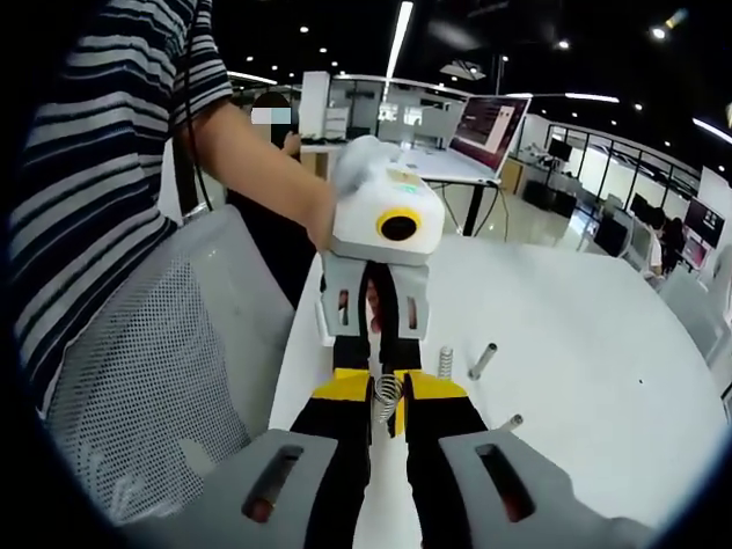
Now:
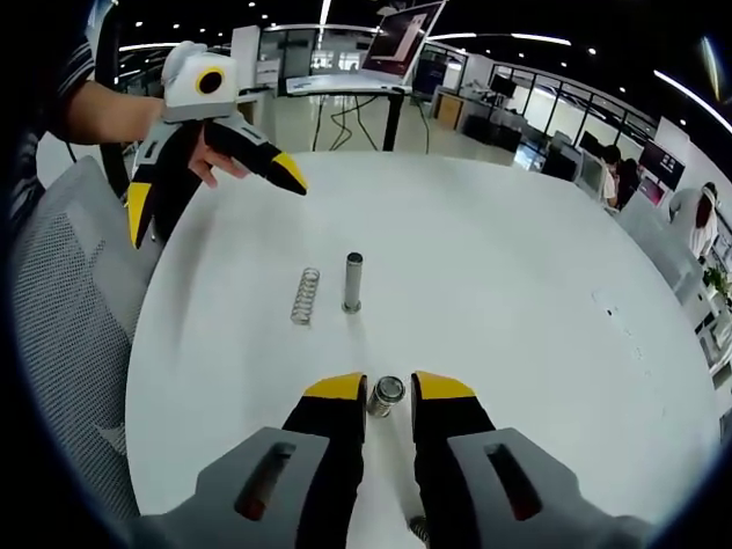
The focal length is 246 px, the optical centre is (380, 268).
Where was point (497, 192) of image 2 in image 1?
[563, 281]
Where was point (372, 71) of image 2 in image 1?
[462, 154]
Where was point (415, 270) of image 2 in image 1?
[511, 352]
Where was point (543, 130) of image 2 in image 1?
[597, 193]
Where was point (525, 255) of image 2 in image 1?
[582, 339]
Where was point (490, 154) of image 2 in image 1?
[546, 221]
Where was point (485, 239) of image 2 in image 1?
[556, 326]
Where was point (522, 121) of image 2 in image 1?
[577, 184]
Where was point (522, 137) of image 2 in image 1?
[577, 201]
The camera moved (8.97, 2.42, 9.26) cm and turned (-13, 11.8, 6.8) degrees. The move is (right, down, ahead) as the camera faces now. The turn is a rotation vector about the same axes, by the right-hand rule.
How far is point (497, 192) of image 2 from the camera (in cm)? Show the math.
In image 1: (563, 281)
Lens distortion: too large to triangulate
Depth ~ 44.5 cm
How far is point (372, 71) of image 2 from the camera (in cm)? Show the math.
In image 1: (462, 154)
Lens distortion: too large to triangulate
Depth ~ 53.1 cm
